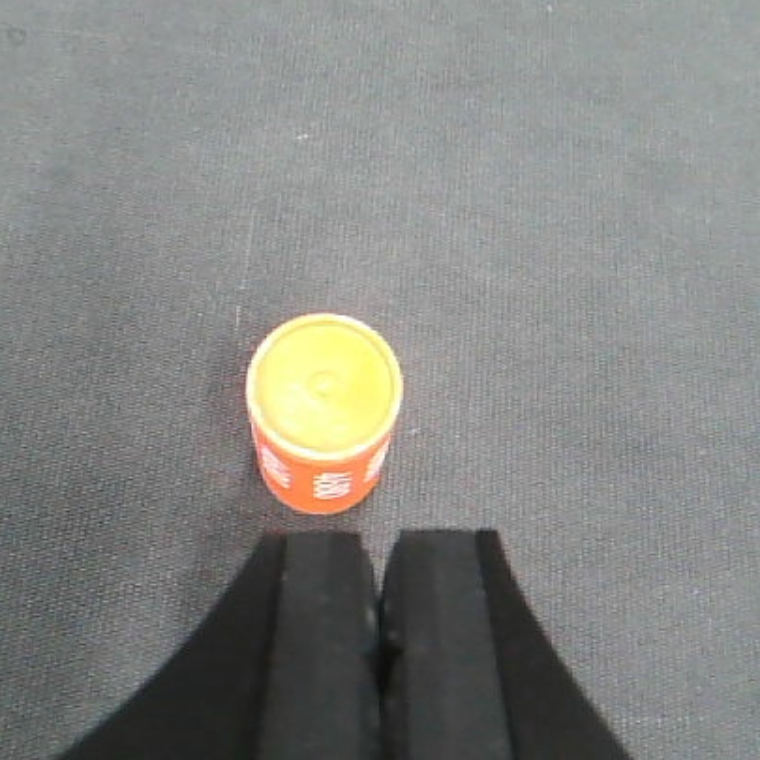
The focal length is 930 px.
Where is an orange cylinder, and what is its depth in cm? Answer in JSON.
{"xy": [323, 378], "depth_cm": 26.8}
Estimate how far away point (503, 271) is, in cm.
37.0
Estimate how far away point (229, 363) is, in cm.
34.8
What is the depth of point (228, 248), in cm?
36.8
